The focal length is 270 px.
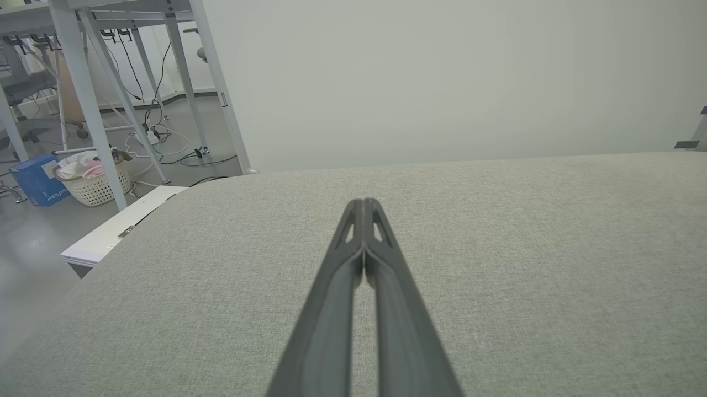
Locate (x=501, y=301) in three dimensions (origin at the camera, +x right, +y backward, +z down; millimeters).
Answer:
(129, -231, 98)

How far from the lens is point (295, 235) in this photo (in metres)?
0.325

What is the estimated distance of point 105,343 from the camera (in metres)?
0.230

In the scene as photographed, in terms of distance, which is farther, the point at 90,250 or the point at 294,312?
the point at 90,250

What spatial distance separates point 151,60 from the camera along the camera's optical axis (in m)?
2.416

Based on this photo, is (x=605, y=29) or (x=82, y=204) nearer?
(x=605, y=29)

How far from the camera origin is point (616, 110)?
626 mm

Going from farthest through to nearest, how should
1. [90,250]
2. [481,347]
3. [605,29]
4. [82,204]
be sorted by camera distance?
1. [82,204]
2. [90,250]
3. [605,29]
4. [481,347]

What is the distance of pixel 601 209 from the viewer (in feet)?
1.047

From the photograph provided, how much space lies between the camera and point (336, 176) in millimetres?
456

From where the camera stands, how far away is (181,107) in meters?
2.687

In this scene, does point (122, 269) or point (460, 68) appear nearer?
point (122, 269)

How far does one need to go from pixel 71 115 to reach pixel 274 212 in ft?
9.538

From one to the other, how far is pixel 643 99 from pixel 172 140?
232.2 cm

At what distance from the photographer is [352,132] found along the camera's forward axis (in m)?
0.698

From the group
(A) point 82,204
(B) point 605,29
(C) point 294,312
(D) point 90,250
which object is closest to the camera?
(C) point 294,312

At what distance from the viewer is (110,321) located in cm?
24.9

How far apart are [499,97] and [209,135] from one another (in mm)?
1845

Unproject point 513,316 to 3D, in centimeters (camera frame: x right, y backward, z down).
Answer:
(13.3, -21.9, 10.7)

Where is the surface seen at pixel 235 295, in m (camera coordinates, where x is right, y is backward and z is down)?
(-0.115, -0.261, 0.105)

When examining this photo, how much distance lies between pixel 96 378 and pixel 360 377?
21.5cm

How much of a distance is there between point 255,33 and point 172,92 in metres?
2.717

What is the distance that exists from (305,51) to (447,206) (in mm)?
474
